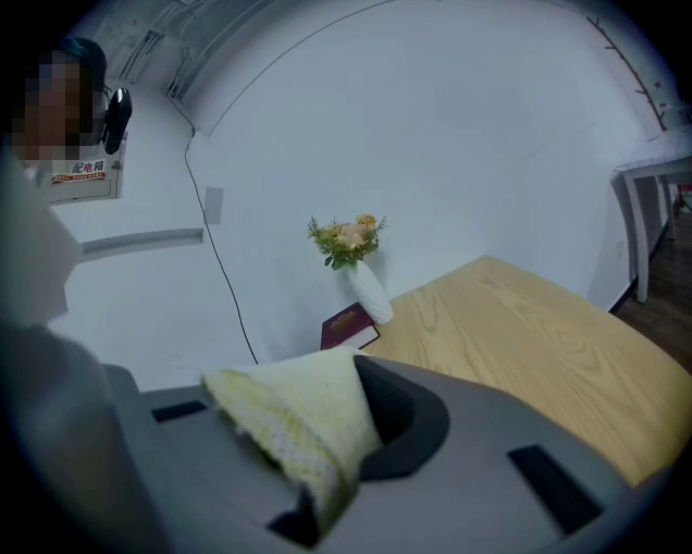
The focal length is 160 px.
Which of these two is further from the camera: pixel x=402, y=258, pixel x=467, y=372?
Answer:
pixel x=402, y=258
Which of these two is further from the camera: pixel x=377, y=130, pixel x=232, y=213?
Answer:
pixel x=232, y=213
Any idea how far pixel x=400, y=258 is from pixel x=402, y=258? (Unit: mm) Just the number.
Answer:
4
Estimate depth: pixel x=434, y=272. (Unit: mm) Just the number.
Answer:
511
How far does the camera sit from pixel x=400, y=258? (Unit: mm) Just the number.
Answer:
535
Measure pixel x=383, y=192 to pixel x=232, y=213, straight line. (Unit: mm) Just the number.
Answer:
741
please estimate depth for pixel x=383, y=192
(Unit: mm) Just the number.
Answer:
504
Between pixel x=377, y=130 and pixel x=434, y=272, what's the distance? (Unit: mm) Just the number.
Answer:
541
